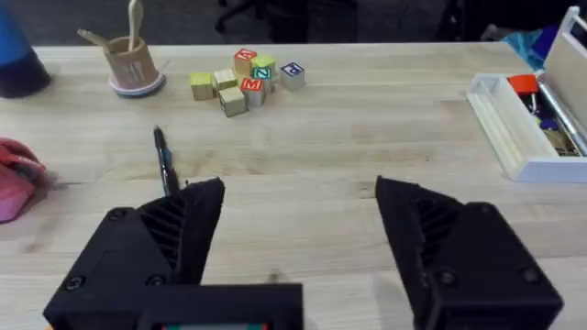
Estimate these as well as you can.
**In terms of distance to the camera, which is greater: the table seen at (367, 137) or the bag seen at (16, 179)?**
the table

**farther from camera: the black pen seen at (163, 159) or the spot at pixel (468, 260)?**
the black pen seen at (163, 159)

**What's the distance between the bag seen at (16, 179) and the table seen at (367, 137)?**
42.3 centimetres

**How much is the distance from the black pen seen at (163, 159) to the spot at pixel (430, 135)?**
37.2 centimetres

**How far away does the spot at pixel (430, 135) sit from the point where this was shot?**
49.0 centimetres

**distance from camera to the spot at pixel (19, 212)?**
37.9 centimetres

**Need depth of the spot at pixel (497, 194) from the camera.**
42.4 centimetres

**What's the distance to the spot at pixel (3, 115) from the camera position?**
47.9 centimetres

